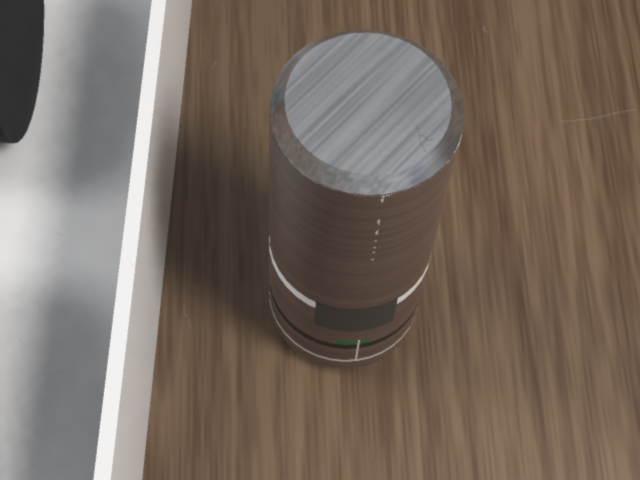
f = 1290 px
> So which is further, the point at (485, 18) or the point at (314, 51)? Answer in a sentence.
As for the point at (485, 18) and the point at (314, 51), the farther away is the point at (485, 18).
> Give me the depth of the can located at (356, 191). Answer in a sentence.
The camera sees the can located at (356, 191) at a depth of 13.3 inches.
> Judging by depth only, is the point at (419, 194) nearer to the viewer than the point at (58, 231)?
yes
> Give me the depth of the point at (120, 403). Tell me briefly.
The point at (120, 403) sits 14.6 inches from the camera.
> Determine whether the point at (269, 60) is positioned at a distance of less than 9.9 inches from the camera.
no
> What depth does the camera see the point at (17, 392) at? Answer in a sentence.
Looking through the camera, the point at (17, 392) is about 17.4 inches away.
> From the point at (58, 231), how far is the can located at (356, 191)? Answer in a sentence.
The direct distance between the point at (58, 231) and the can located at (356, 191) works out to 6.7 inches.
